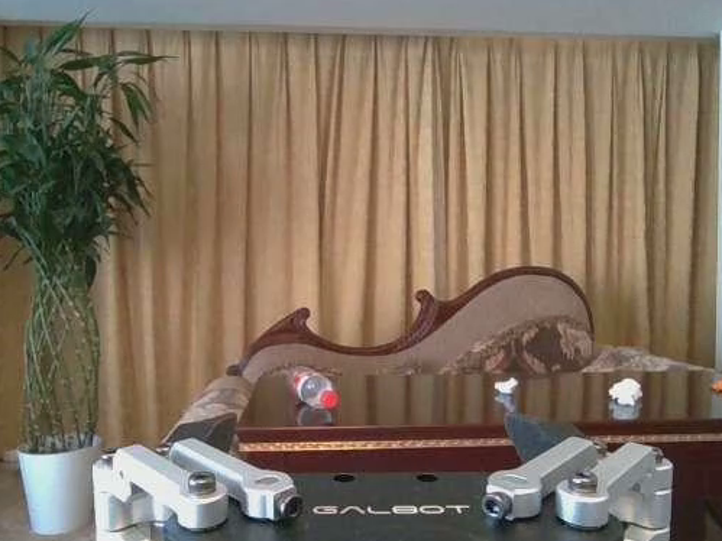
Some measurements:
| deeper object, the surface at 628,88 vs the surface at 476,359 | the surface at 628,88 |
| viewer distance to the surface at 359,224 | 316 cm |
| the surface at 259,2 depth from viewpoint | 261 cm |
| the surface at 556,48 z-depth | 331 cm |
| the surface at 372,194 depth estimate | 319 cm |
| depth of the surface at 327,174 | 315 cm |
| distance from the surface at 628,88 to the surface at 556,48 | 48 cm |
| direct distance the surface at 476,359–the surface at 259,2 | 187 cm |
